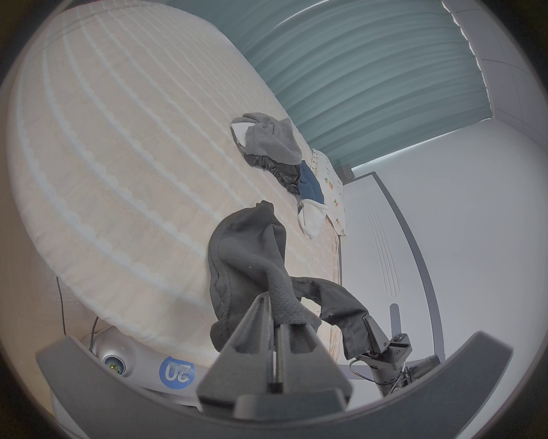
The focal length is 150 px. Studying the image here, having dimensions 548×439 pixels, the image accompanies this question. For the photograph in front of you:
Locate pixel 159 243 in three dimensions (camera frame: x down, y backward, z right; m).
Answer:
(0.035, -0.183, -0.167)

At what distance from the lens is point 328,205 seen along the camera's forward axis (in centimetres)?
85.4

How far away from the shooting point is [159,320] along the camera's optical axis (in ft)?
0.480

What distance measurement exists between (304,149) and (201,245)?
1.042 metres

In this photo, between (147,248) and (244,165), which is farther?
(244,165)

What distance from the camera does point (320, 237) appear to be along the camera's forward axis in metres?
0.709

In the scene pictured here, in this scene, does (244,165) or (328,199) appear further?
(328,199)

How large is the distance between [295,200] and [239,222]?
36.8 centimetres

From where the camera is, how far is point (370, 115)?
112.4 centimetres

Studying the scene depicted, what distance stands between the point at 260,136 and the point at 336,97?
1.363m

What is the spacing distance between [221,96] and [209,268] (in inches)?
21.50

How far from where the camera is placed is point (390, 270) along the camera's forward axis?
0.576 meters

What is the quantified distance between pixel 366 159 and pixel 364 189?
0.613 meters

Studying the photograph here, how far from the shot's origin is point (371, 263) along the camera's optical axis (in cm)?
66.9

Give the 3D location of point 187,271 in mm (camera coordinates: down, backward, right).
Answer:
(81, -205, -133)

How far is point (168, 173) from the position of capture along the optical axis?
22.1cm

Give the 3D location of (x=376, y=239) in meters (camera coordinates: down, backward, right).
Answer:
(0.117, -0.742, 0.593)

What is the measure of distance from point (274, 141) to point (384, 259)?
748mm

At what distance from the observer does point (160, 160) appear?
21.2cm

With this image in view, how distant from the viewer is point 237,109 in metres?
0.465

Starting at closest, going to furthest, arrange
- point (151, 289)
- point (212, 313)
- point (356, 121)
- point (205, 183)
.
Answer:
point (151, 289)
point (212, 313)
point (205, 183)
point (356, 121)

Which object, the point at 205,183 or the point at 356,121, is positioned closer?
the point at 205,183

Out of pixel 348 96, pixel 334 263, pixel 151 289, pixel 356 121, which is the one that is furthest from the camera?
pixel 356 121
